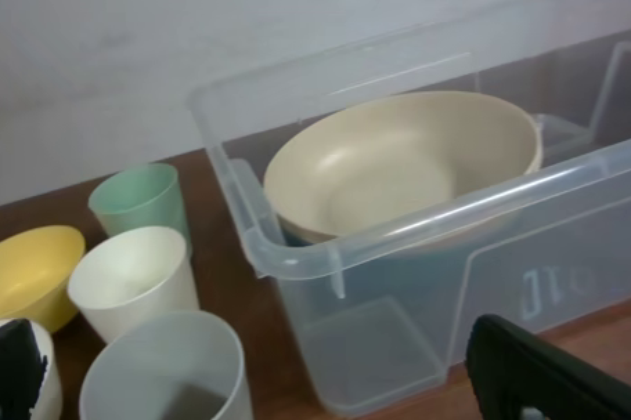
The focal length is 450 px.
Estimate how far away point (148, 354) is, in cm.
23.6
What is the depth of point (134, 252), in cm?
31.6
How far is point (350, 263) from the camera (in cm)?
17.8
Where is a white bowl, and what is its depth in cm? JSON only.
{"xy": [413, 148], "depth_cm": 41.8}
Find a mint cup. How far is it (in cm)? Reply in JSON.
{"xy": [133, 194], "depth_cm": 39.7}
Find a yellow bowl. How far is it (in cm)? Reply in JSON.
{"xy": [10, 285], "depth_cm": 41.5}
